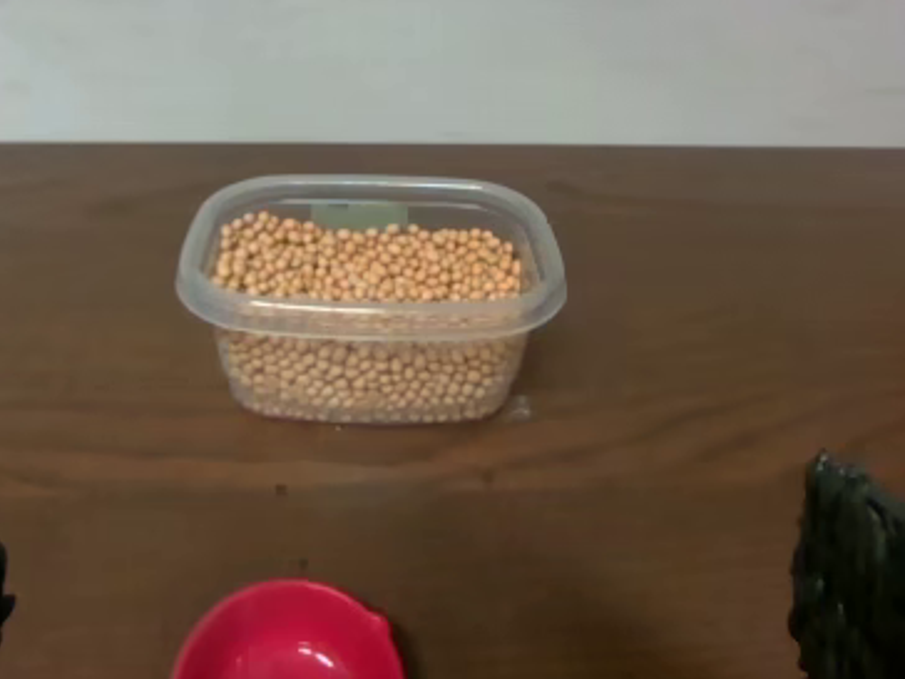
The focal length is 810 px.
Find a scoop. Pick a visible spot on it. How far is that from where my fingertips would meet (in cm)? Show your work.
Where the fingertips would meet: at (378, 566), depth ≈ 9.5 cm
Scoop: at (292, 655), depth ≈ 24.0 cm
Forward = object depth - fingertip depth = 24.0 - 9.5 = 14.5 cm
Right of the fingertips ≈ -2.6 cm
Down from the fingertips ≈ 8.0 cm
Distance = sqrt(forward^2 + right^2 + down^2) = sqrt(14.5^2 + (-2.6)^2 + 8.0^2) = 16.8 cm
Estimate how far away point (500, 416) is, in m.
0.357
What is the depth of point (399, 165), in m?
0.579
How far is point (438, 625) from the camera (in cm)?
26.8
